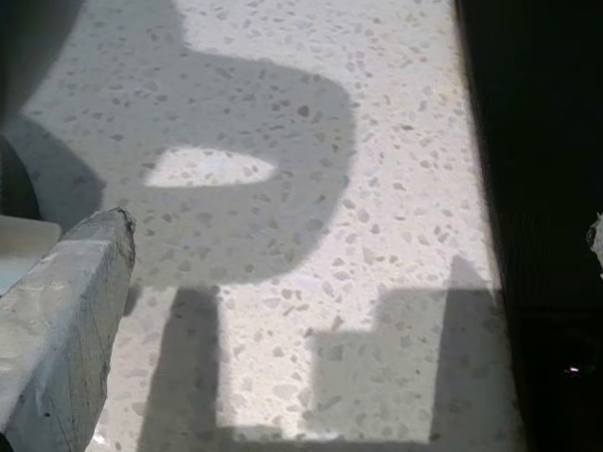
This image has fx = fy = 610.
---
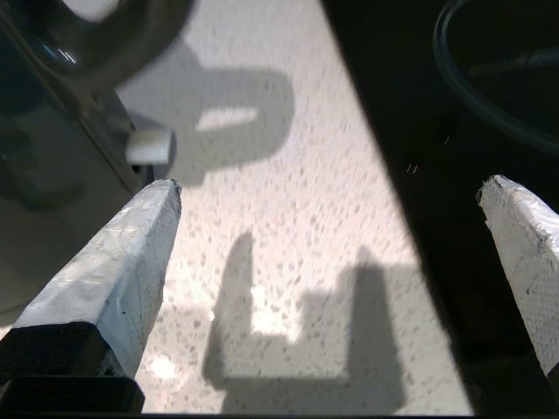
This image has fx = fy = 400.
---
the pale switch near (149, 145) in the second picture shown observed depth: 18.8 centimetres
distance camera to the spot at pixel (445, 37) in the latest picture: 28.4 centimetres
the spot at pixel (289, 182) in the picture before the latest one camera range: 19.2 centimetres
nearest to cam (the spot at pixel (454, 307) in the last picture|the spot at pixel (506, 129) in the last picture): The spot at pixel (454, 307) in the last picture
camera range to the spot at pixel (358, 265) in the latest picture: 20.1 centimetres
